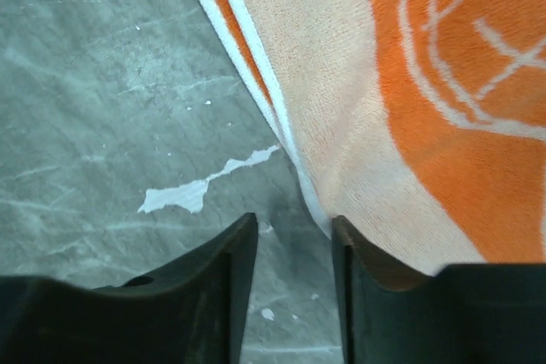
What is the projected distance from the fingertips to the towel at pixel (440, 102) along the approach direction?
Close to 33 mm.

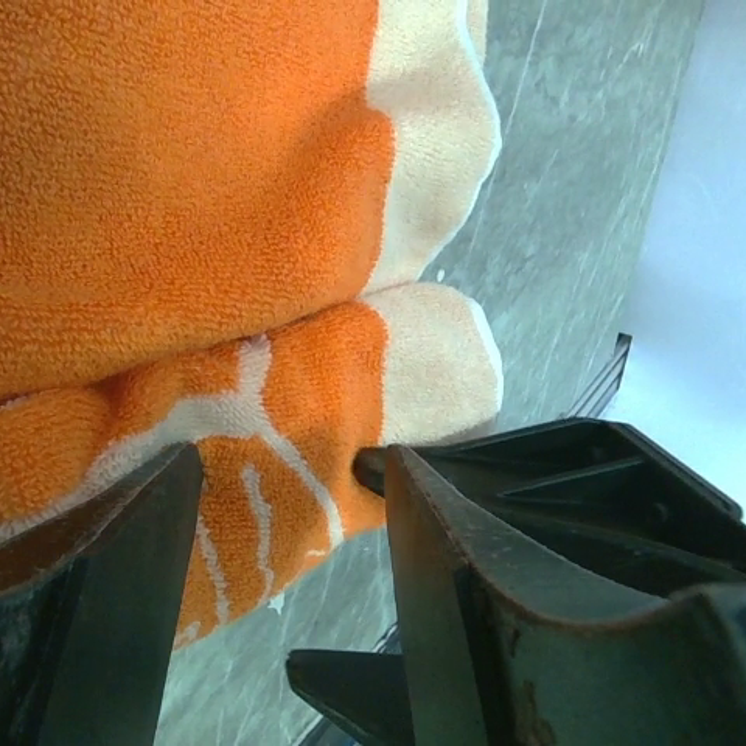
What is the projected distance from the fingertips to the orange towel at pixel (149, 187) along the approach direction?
Close to 35 mm.

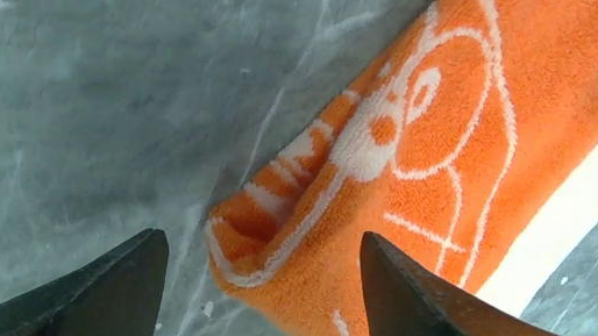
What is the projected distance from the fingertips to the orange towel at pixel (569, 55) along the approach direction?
Close to 82 mm.

